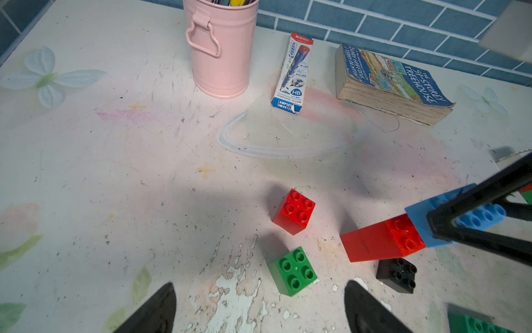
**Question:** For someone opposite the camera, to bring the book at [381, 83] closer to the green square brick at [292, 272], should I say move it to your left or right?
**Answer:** right

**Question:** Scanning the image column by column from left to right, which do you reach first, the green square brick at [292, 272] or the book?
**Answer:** the green square brick

